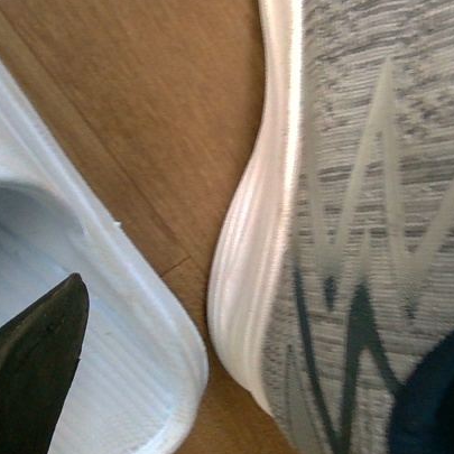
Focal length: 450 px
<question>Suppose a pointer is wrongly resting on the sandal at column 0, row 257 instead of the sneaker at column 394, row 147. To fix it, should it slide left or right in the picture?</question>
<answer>right</answer>
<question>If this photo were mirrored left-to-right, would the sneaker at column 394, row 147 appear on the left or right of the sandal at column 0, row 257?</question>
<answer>left</answer>
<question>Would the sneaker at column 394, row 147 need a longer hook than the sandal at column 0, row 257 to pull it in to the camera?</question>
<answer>no</answer>
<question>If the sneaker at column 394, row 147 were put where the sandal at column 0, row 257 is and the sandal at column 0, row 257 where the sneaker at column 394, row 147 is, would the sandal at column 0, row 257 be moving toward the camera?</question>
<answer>yes</answer>
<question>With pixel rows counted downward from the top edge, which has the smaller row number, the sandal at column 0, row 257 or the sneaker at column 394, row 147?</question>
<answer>the sneaker</answer>
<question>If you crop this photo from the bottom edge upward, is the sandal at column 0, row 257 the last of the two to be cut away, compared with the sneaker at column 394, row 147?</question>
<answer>no</answer>
